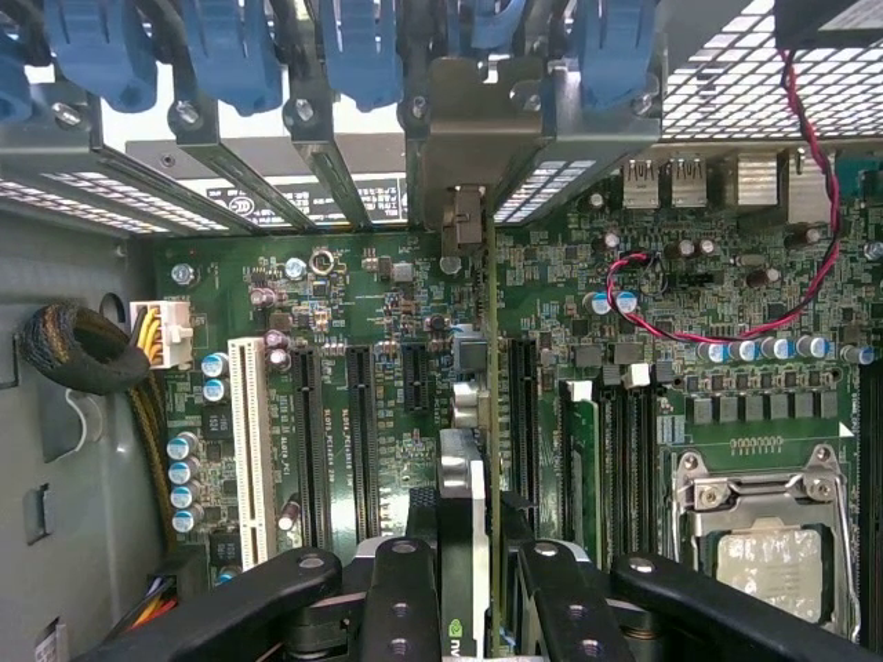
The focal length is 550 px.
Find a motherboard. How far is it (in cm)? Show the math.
Position in the image: (704, 454)
Edges: (192, 365), (859, 415)
Span in the image = sqrt((859 - 192)^2 + (415 - 365)^2) = 669 px
True span ≈ 26.6 cm
Depth = focal length * true span / span in the image = 550 * 26.6 / 669 = 21.9 cm
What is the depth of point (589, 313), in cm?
21.1
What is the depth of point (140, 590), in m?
0.191
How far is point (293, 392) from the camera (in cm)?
20.6
